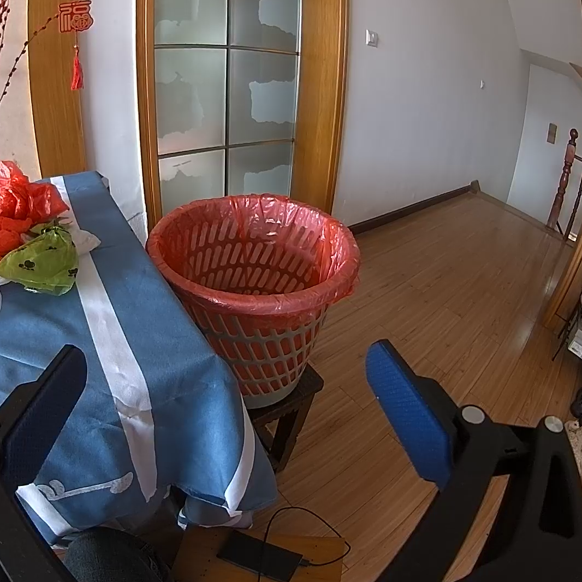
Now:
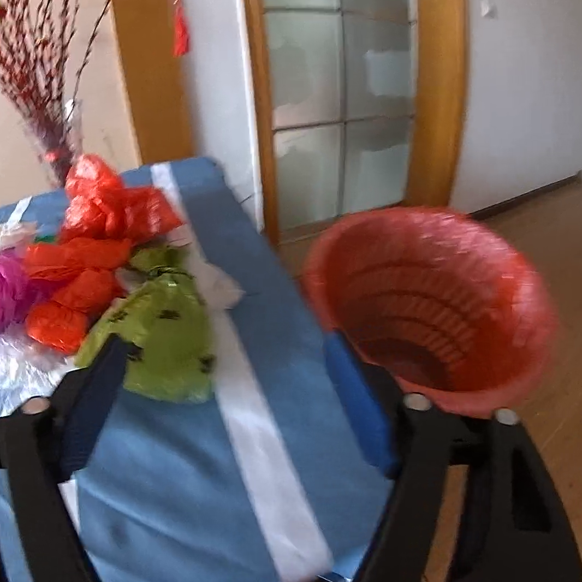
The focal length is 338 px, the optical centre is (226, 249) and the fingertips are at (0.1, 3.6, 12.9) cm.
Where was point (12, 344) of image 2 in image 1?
out of view
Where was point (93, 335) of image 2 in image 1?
[5, 258]
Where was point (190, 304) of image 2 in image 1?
[65, 245]
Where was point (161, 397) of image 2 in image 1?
[44, 289]
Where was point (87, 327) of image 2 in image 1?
[1, 256]
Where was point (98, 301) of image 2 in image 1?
[8, 247]
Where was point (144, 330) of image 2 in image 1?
[36, 254]
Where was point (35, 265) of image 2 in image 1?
out of view
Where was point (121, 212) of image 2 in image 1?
[26, 200]
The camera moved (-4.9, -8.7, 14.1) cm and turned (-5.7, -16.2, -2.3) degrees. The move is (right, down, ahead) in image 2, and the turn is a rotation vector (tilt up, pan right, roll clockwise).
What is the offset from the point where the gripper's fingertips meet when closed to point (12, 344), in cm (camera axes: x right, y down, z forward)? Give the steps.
Same point in image 1: out of view, so can't triangulate
Depth by eye ≈ 20.6 cm
Right of the camera ≈ -15.9 cm
Down from the camera ≈ 7.1 cm
Offset = (right, down, depth) - fingertips = (-15.9, 7.1, 20.6) - (0.1, 3.6, 12.9) = (-16.0, 3.5, 7.7) cm
If I closed now, would that point be between the fingertips? no
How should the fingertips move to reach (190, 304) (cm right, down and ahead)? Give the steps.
Same point in image 1: (65, 245)
Lens distortion: large, but it mostly cancels out here
Corrected for the turn = (65, 245) rotated by (5.7, 16.2, 2.3) degrees = (171, 209)
Parallax in y = 209 - 304 = -95 px
Pixels from centre = 209 - 249 = -40 px
Depth = (focal length * move down - pixels from centre * move ahead) / parallax = (338 * (-8.7) - (-40) * 14.1) / (-95) = (-2940.6 - (-564)) / (-95) = -2376.6 / (-95) = 25.0 cm
Right of the camera = (x - centre x) * depth / focal length = (190 - 226) * 25.0 / 338 = -2.7 cm
Down from the camera = (y - centre y) * depth / focal length = (304 - 249) * 25.0 / 338 = 4.1 cm
Offset = (right, down, depth) - fingertips = (-2.7, 4.1, 25.0) - (0.1, 3.6, 12.9) = (-2.8, 0.5, 12.1) cm
If I closed now, would that point be between the fingertips? no
